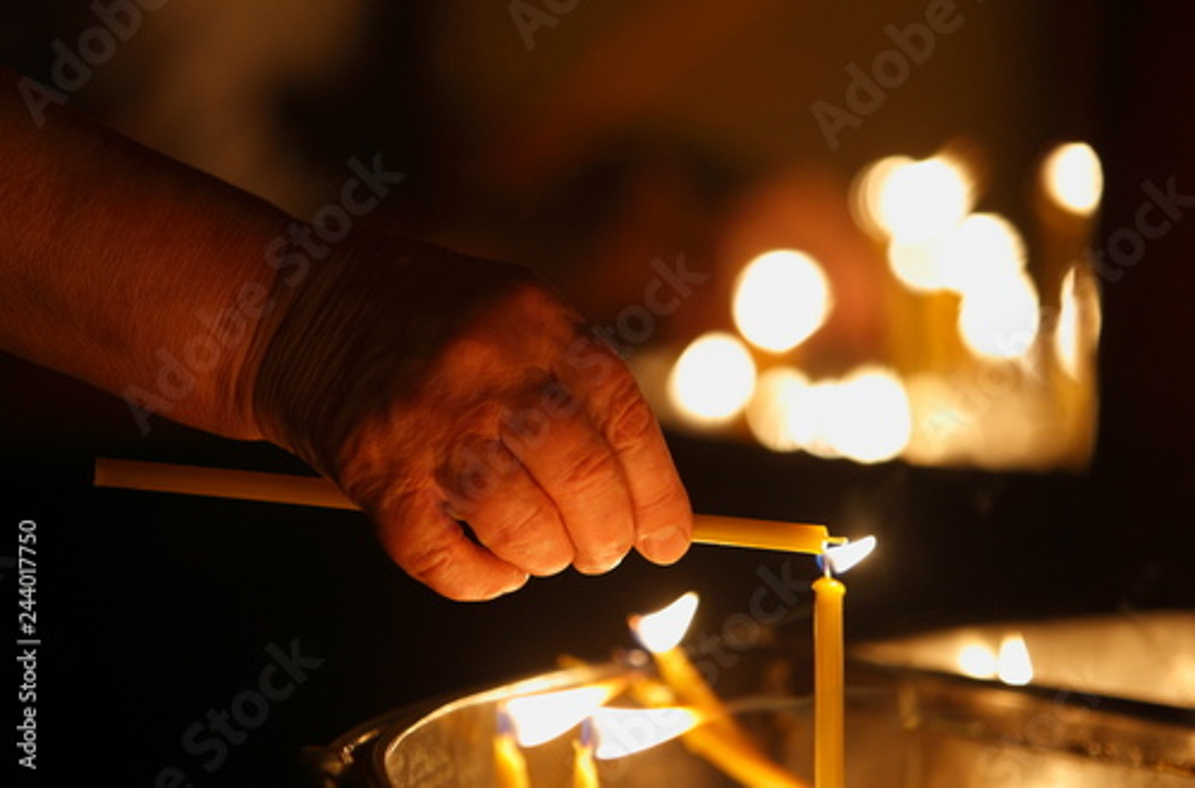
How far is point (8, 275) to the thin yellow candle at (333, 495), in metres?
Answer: 0.133 m
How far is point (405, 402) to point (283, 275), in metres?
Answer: 0.069 m
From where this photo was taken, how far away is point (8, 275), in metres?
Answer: 0.629 m
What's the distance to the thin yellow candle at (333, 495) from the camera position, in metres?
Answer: 0.579 m
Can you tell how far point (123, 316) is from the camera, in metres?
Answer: 0.618 m
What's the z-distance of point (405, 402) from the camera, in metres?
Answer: 0.553 m
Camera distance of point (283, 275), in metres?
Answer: 0.596 m
